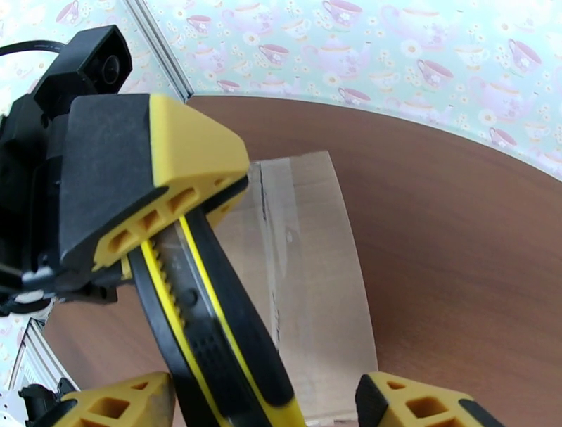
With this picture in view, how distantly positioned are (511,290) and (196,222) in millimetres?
414

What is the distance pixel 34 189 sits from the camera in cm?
7.1

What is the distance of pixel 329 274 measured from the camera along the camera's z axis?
0.213m

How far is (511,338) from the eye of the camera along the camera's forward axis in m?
0.264

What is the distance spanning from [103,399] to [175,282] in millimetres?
46

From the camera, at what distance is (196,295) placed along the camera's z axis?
0.087 meters

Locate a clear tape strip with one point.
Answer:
[302, 281]

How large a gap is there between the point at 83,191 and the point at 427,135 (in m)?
0.529

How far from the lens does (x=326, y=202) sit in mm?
248

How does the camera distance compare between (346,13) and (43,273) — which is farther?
(346,13)

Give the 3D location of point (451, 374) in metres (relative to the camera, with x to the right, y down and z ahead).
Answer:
(0.210, 0.188, 0.269)

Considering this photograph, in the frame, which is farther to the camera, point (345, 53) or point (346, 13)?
point (345, 53)

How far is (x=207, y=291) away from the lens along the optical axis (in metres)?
0.087

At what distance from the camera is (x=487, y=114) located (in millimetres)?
415

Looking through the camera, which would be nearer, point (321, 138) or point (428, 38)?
point (428, 38)

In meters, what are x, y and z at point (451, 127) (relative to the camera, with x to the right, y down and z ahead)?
(0.337, -0.176, 0.492)

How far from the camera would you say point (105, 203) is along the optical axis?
0.222 ft
